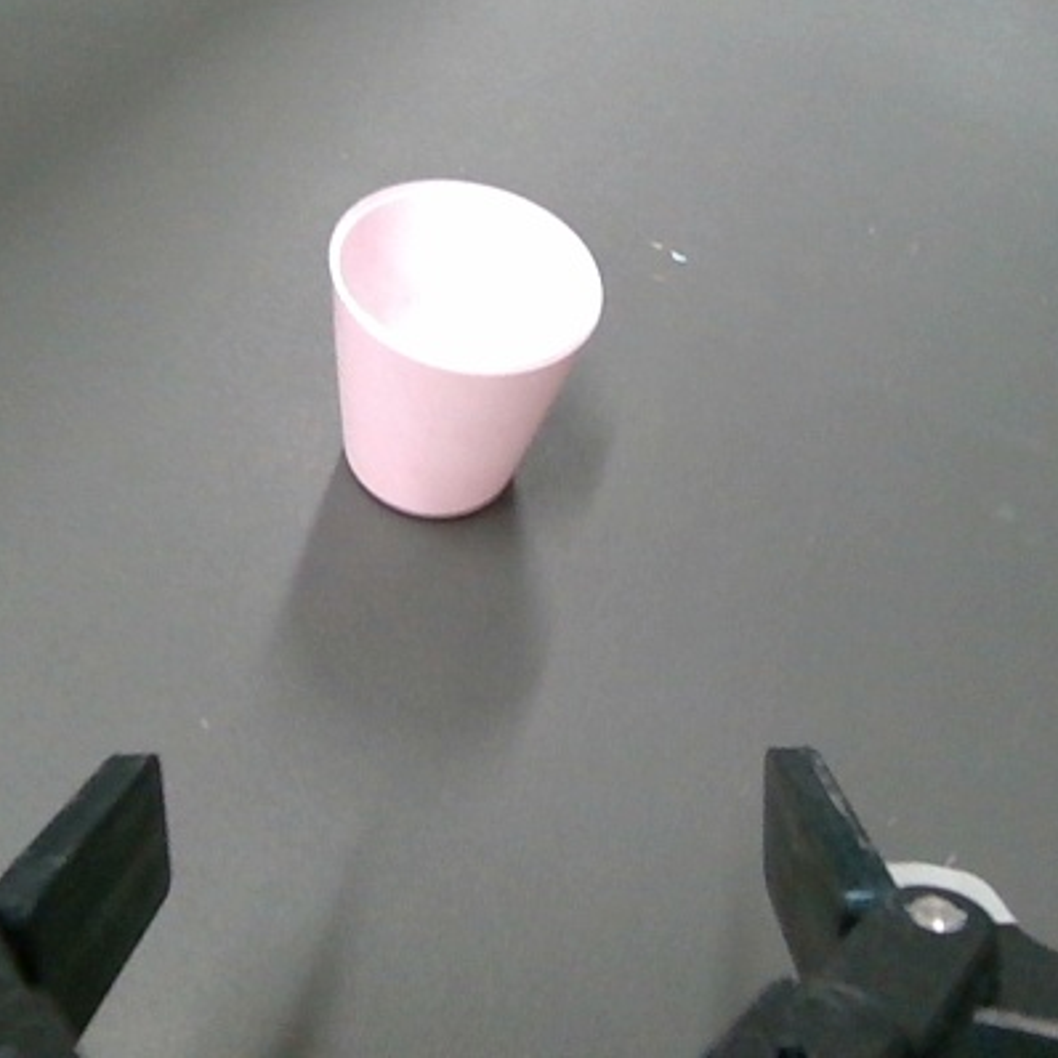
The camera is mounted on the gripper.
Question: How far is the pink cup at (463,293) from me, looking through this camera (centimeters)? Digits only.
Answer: 32

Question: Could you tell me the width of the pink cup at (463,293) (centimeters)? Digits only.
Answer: 7

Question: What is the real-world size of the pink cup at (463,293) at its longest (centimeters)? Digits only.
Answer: 10

